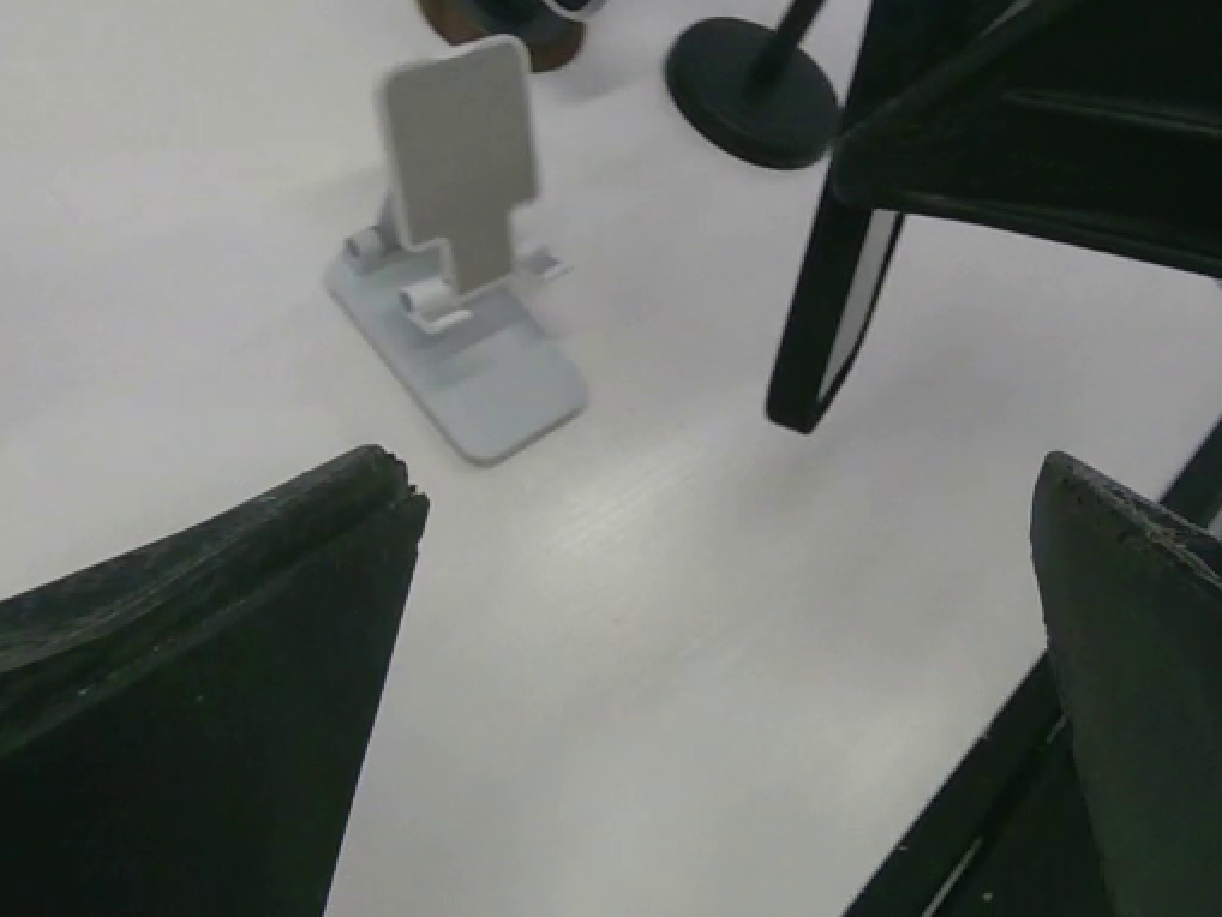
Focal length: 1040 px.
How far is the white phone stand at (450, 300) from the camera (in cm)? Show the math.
Physical size ≈ 15.4 cm
Endpoints: (408, 67), (479, 461)
Apparent size = √((479 − 408)² + (461 − 67)²) = 400 px
Distance = focal length × physical size ÷ apparent size = 1040 × 15.4 ÷ 400 = 40.0 cm
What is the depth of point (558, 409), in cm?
44.1
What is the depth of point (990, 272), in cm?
63.8
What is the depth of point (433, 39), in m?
0.54
